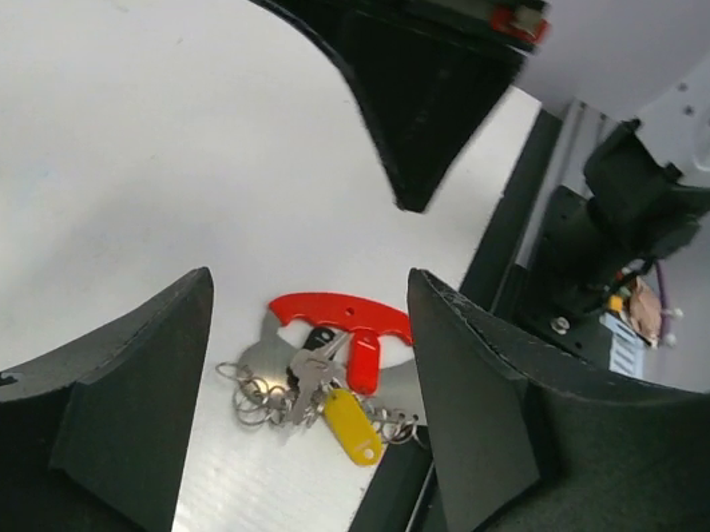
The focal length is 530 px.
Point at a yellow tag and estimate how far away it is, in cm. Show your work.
Pixel: (345, 417)
Edges: (330, 391), (374, 463)
Span in the image = √((374 − 330)² + (463 − 391)²) = 84 px
True span ≈ 4.9 cm
Depth = focal length × true span / span in the image = 530 × 4.9 / 84 = 30.9 cm
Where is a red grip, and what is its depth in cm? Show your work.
Pixel: (363, 357)
Edges: (361, 393), (366, 330)
Span in the image = √((366 − 361)² + (393 − 330)²) = 63 px
True span ≈ 4.5 cm
Depth = focal length × true span / span in the image = 530 × 4.5 / 63 = 37.9 cm
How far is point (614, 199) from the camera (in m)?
0.390
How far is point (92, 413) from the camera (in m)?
0.071
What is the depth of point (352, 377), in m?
0.342
